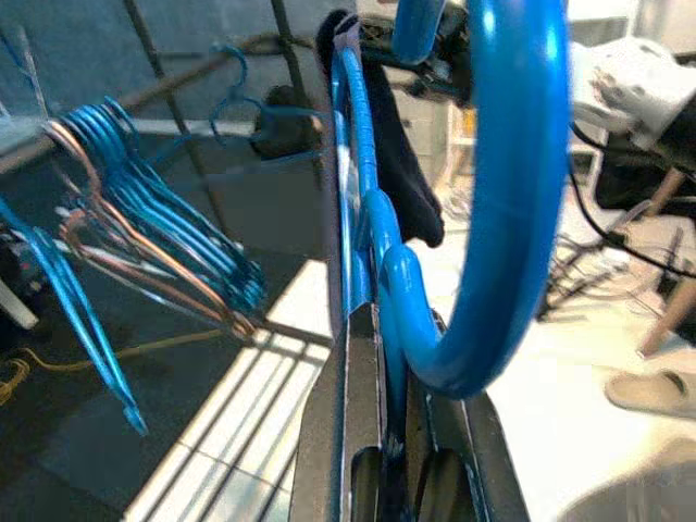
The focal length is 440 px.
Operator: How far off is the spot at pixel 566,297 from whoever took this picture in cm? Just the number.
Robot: 125.5
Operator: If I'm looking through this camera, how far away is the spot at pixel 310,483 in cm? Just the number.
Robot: 6.3
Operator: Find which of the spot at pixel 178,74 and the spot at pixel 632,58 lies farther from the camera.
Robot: spot at pixel 178,74
